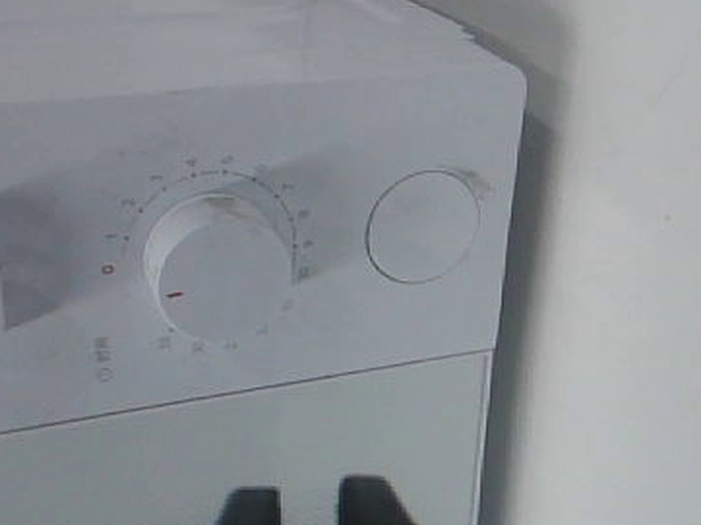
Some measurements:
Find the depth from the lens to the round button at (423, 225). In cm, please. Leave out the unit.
28.4
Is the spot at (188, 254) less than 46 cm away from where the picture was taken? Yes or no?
yes
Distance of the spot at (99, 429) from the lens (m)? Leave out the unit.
0.269
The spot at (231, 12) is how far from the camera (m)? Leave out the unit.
0.320
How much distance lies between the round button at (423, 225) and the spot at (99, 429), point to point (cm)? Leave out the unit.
11.0
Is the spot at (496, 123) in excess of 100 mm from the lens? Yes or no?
yes
